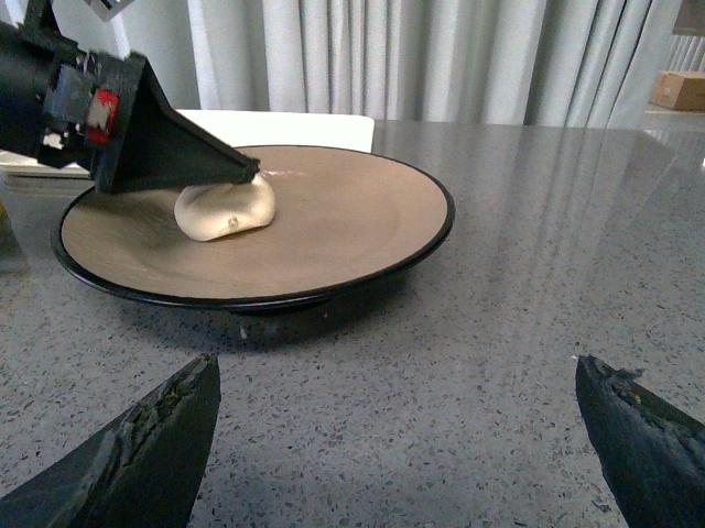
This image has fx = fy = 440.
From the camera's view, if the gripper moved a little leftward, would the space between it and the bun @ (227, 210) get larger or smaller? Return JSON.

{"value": "smaller"}

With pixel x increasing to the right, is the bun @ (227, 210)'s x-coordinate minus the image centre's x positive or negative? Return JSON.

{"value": "negative"}

